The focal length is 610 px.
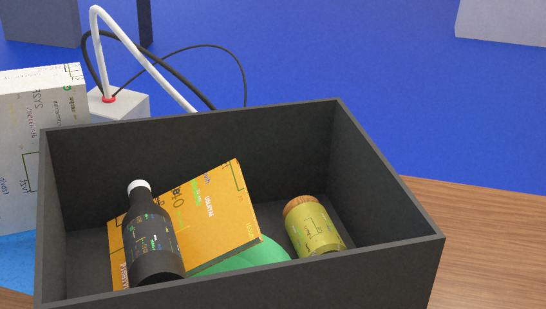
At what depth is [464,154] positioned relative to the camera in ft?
8.86

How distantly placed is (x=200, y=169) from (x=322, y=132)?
182mm

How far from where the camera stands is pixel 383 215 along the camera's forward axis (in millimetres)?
749

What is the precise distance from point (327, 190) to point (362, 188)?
13.9cm

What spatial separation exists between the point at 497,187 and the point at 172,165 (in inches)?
78.06

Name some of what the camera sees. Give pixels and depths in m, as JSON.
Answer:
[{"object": "bottle", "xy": [149, 240], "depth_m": 0.656}, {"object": "jar", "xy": [311, 228], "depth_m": 0.790}]

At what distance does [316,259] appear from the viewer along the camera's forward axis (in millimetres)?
589

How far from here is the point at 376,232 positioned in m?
0.78

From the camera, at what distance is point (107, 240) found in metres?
0.84

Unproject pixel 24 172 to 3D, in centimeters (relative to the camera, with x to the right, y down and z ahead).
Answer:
(-32.6, 2.3, 79.9)

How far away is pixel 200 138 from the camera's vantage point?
2.704ft

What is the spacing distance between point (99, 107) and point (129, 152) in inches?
7.73

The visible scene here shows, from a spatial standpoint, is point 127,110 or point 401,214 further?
point 127,110

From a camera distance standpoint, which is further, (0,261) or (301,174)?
(301,174)

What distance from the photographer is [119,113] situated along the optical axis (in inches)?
37.51

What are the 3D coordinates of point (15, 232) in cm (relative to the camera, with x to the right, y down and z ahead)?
(-35.7, 10.9, 84.5)

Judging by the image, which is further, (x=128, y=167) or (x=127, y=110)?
(x=127, y=110)

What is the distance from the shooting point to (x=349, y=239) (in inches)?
33.92
